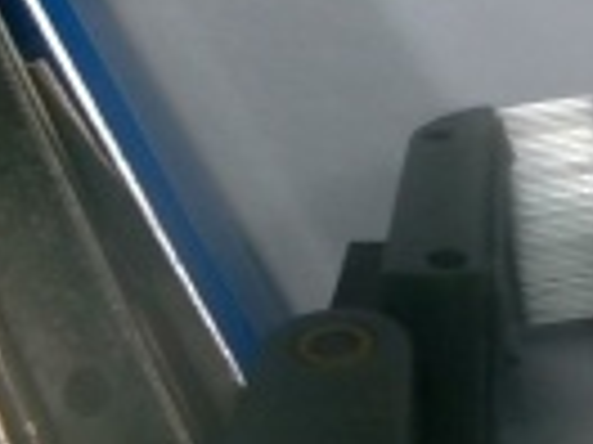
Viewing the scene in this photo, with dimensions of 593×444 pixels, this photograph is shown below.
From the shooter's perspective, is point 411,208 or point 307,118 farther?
point 307,118

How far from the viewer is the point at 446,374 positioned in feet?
0.24

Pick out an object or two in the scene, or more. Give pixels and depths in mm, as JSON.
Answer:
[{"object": "staple strip", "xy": [563, 208], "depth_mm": 90}]

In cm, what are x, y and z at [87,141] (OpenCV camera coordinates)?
(-1.7, -0.7, 8.7)

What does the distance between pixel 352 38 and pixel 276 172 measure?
0.02 metres

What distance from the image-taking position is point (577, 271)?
0.09 m

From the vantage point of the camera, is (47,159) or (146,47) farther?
(146,47)

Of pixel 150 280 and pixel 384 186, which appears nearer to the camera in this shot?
pixel 150 280

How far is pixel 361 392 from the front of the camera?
6.5 cm

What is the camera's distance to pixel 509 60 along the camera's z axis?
11.2 cm

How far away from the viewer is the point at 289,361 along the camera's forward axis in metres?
0.07

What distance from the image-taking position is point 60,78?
0.09 metres

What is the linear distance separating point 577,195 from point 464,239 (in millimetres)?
21

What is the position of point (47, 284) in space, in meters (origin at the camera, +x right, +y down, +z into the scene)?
(-0.019, 0.005, 0.083)

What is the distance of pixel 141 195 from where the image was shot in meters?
0.09

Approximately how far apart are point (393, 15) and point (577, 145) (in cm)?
3.4

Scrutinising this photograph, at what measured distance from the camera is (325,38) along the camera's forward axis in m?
0.12
